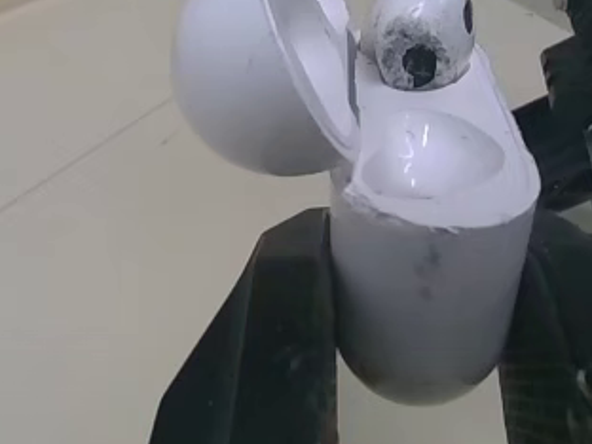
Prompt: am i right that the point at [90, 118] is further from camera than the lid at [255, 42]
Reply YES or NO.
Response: YES

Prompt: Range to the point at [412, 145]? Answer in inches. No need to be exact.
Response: 3

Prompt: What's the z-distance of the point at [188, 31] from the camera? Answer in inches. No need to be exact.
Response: 3

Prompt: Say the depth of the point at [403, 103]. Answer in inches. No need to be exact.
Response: 3

